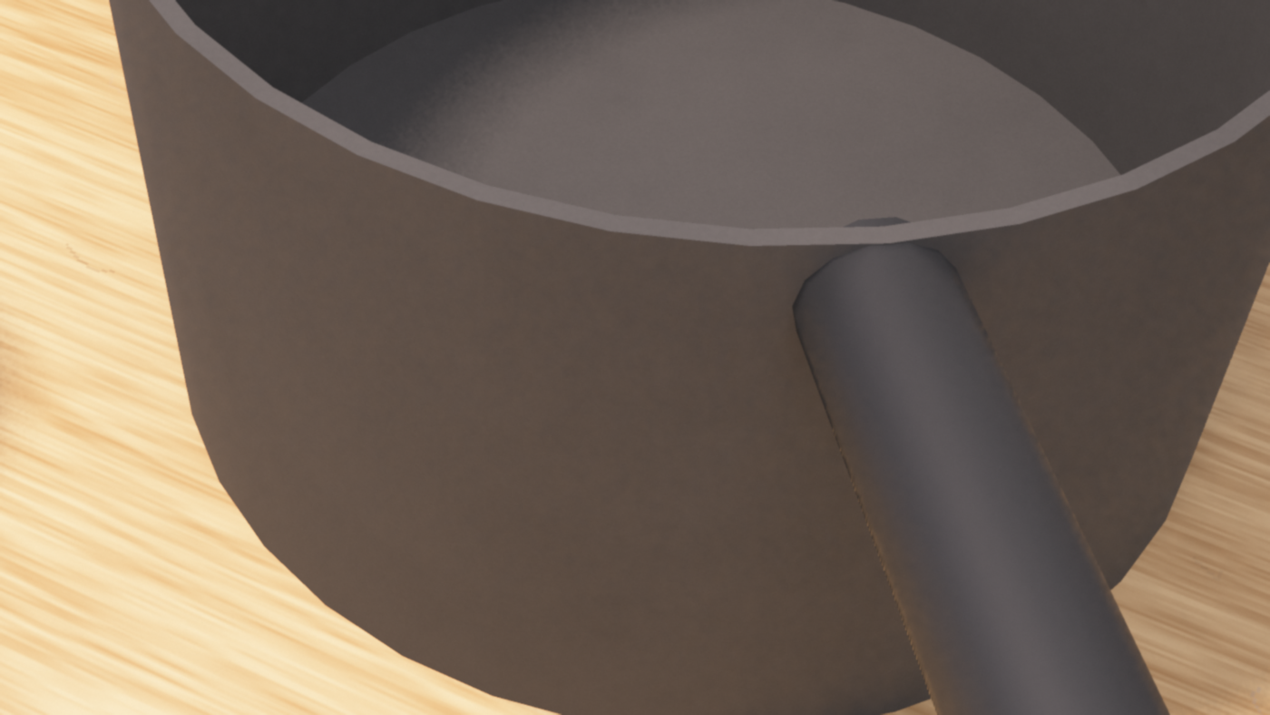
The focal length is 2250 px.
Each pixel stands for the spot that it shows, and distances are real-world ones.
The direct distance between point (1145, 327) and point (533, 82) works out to 18.3 cm.
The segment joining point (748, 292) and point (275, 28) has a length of 18.4 cm.
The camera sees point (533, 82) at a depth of 46.7 cm.
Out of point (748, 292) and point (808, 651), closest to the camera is point (748, 292).
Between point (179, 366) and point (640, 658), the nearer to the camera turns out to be point (640, 658).
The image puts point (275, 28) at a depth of 44.0 cm.
